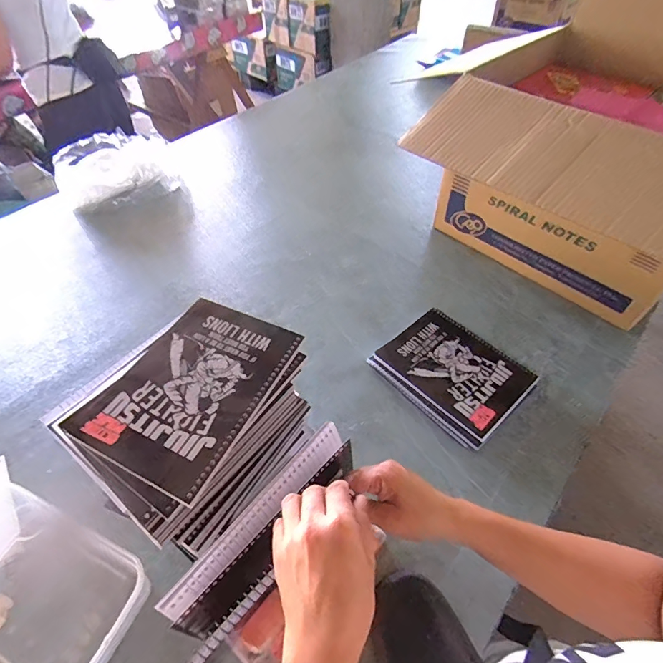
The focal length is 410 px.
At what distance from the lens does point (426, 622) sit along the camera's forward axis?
41.9 centimetres

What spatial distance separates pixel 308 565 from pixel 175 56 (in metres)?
2.488

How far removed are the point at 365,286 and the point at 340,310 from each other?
8.1cm

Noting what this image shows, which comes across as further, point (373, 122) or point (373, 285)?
point (373, 122)

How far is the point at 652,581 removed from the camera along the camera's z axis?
34.3 cm

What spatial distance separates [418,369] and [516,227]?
0.333 m

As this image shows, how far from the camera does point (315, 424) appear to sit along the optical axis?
592 mm

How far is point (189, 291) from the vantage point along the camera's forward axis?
77.4 centimetres

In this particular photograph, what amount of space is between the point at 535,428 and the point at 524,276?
319 millimetres

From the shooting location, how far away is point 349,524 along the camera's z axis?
11.27 inches

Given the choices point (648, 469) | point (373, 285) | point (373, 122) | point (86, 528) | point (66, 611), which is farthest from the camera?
point (648, 469)

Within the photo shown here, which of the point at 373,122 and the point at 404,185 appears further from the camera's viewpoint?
the point at 373,122

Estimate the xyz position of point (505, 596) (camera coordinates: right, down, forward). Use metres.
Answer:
(0.199, 0.303, 0.466)

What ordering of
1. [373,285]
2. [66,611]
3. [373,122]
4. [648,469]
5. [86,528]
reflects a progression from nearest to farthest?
[66,611]
[86,528]
[373,285]
[373,122]
[648,469]

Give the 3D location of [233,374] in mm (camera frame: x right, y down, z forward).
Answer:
(-101, 44, 417)

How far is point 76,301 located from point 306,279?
442 mm

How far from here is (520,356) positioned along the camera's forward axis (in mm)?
667

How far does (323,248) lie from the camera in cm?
83.5

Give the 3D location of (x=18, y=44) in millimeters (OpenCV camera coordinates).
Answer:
(-1028, -945, 1339)

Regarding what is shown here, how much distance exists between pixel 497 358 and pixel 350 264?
33.0 centimetres

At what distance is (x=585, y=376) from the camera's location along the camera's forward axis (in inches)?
25.46

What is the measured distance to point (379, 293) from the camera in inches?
29.56

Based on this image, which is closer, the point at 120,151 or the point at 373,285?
the point at 373,285
